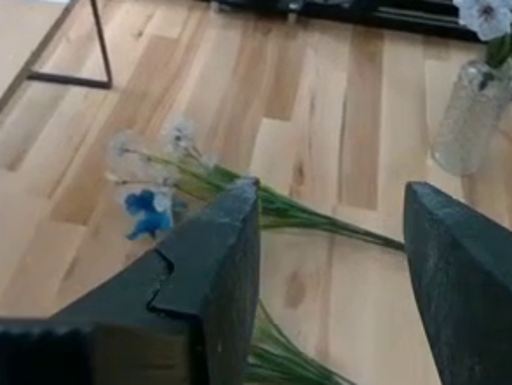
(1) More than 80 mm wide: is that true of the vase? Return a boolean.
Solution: False
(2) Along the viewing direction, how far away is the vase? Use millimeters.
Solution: Approximately 520 mm
